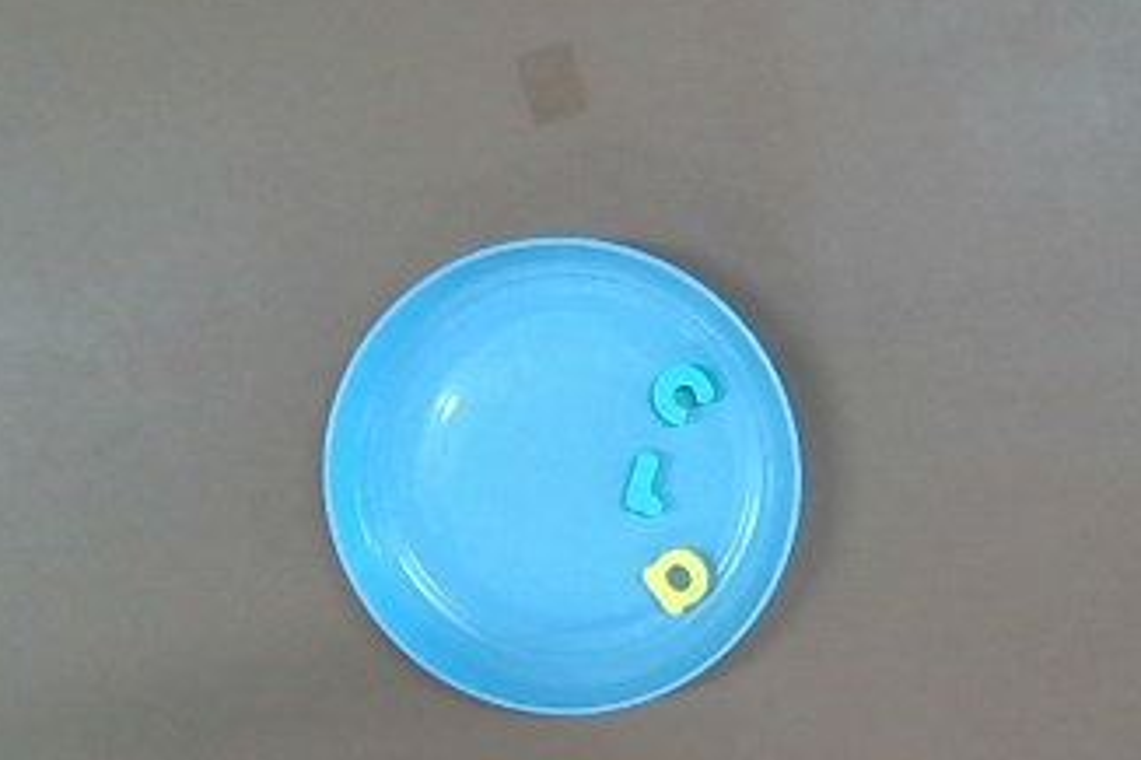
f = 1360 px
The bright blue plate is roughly 0.195 m across.
